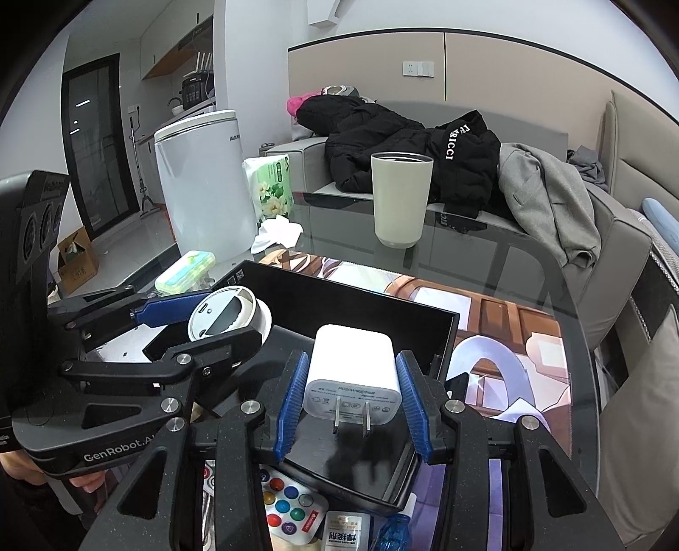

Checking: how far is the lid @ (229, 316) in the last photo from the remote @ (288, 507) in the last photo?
4.8 inches
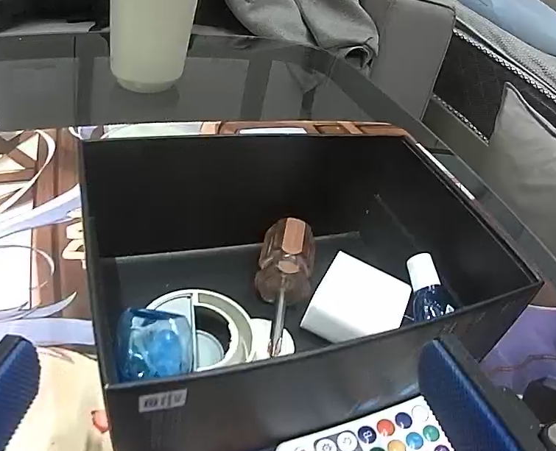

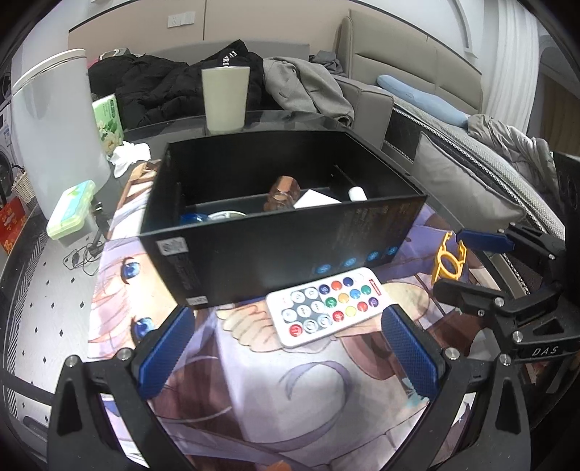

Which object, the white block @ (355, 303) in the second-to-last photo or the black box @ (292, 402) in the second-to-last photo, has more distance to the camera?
the white block
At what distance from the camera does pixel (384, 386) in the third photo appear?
4.3 inches
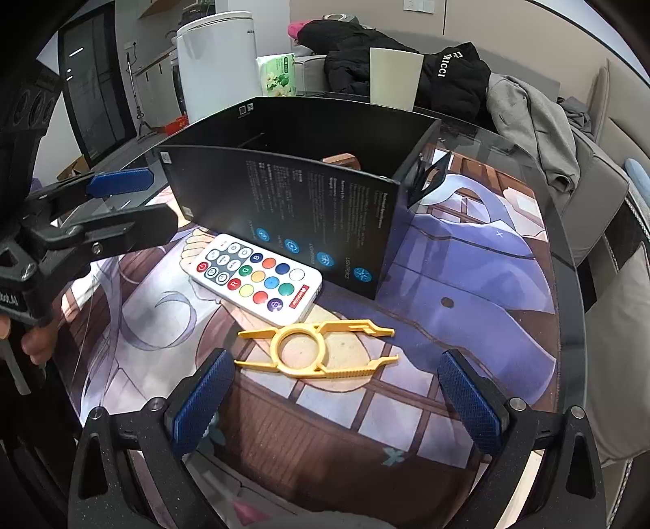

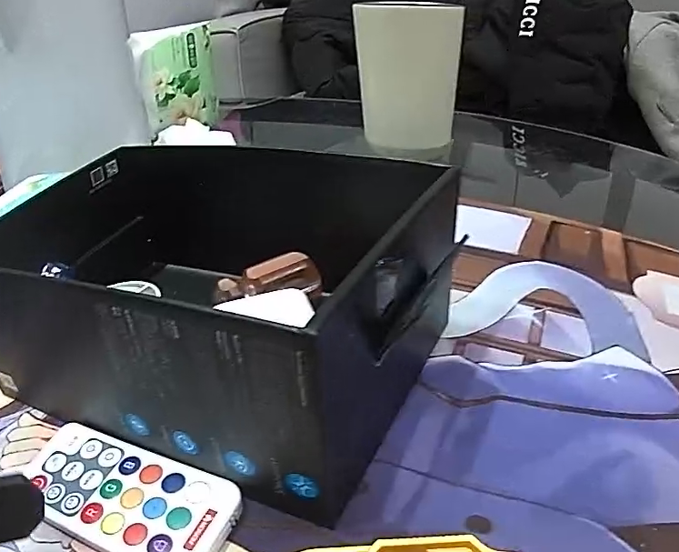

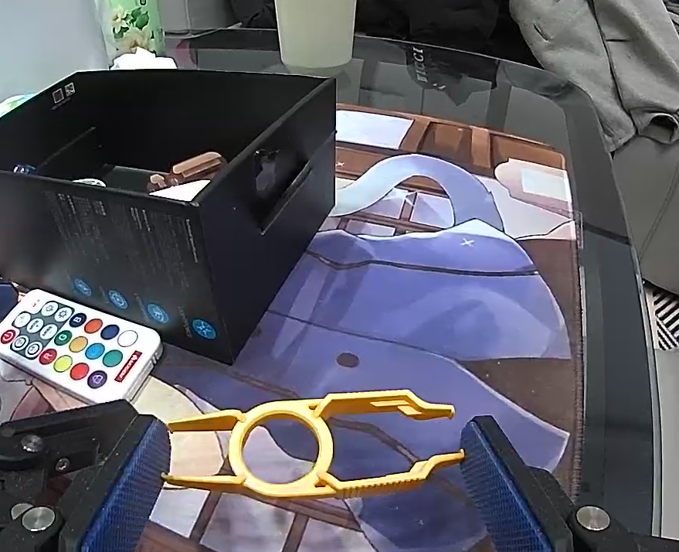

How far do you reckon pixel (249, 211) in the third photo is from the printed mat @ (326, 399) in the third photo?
6.8 inches
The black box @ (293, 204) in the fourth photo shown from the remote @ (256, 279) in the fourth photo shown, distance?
2.0 inches
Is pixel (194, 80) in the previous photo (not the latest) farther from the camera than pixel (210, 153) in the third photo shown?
yes
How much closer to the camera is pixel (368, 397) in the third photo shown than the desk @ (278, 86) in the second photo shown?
14.1 inches
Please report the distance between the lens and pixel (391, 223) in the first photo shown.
13.7 inches
